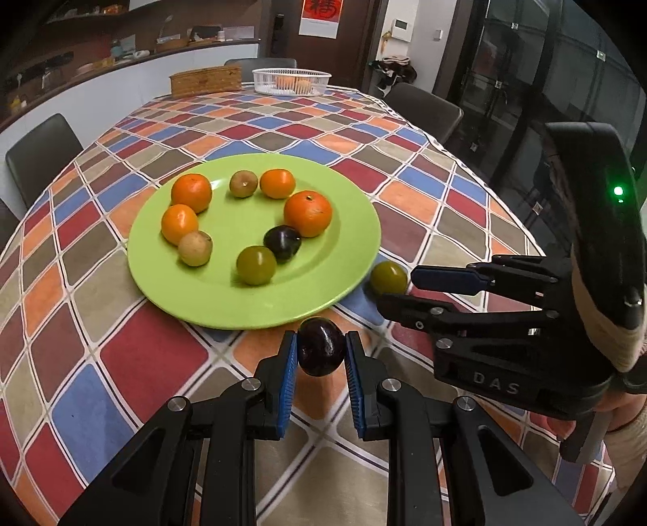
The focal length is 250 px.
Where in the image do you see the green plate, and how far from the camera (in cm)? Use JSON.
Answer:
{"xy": [170, 291], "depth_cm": 14.0}

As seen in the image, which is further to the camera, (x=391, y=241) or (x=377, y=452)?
(x=391, y=241)

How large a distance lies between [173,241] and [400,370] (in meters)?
0.190

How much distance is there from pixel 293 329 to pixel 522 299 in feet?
0.497

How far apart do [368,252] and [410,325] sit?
69 mm

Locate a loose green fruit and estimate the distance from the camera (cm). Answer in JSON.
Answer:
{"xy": [389, 278], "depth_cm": 17.1}

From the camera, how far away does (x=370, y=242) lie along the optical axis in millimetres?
192

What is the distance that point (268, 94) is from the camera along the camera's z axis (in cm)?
59.9

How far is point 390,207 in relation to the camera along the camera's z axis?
10.36 inches

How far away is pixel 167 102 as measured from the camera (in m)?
0.564

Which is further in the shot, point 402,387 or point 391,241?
point 391,241

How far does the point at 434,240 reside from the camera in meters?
0.240

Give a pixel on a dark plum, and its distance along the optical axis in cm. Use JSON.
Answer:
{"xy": [322, 347], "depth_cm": 10.8}

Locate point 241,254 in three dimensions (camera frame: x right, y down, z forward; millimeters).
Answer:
(-51, -13, 155)

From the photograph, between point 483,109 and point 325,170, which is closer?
point 325,170

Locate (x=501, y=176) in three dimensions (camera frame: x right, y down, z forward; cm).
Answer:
(102.3, -55.6, 105.2)

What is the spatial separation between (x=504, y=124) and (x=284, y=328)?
1636 millimetres

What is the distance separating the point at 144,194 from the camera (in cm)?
23.0

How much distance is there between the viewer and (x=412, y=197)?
11.34 inches

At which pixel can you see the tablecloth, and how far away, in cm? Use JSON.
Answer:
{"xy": [134, 364], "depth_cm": 12.1}

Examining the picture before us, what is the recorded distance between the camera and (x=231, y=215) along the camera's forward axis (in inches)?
8.34
